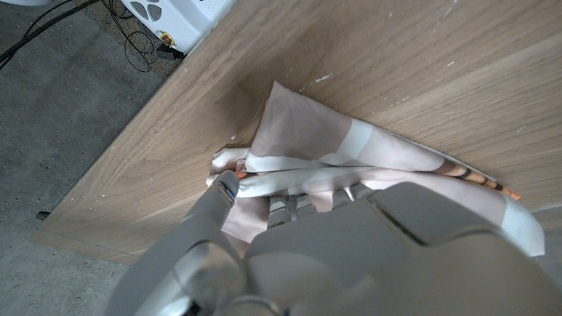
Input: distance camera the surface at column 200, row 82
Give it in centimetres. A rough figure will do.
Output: 13 centimetres.
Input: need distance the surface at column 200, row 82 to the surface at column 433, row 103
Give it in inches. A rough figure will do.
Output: 6 inches.
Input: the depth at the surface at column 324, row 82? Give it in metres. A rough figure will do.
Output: 0.12 metres.
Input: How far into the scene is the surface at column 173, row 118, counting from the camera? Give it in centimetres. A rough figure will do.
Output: 15 centimetres.
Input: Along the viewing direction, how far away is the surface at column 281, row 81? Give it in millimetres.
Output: 121 millimetres.
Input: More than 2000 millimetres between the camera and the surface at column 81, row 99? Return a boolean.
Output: False
